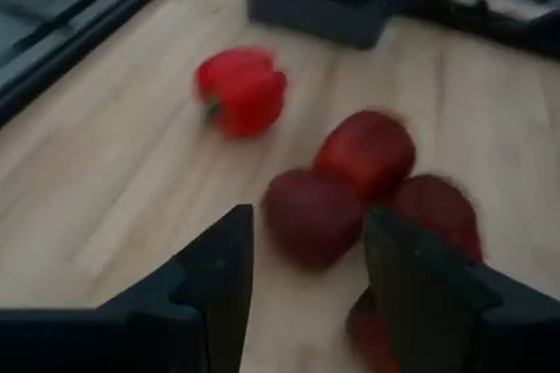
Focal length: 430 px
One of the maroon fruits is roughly 2.9 inches across.
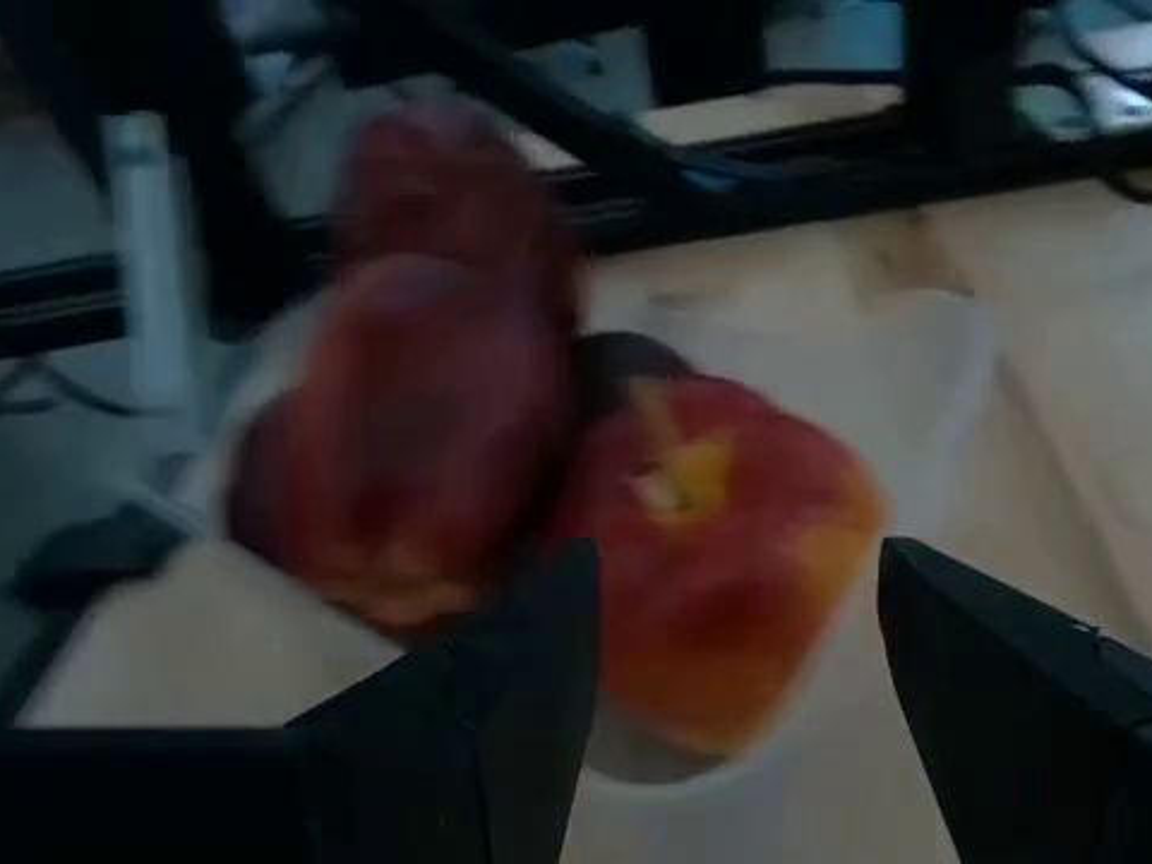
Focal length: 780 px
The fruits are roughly 2.3 inches across.
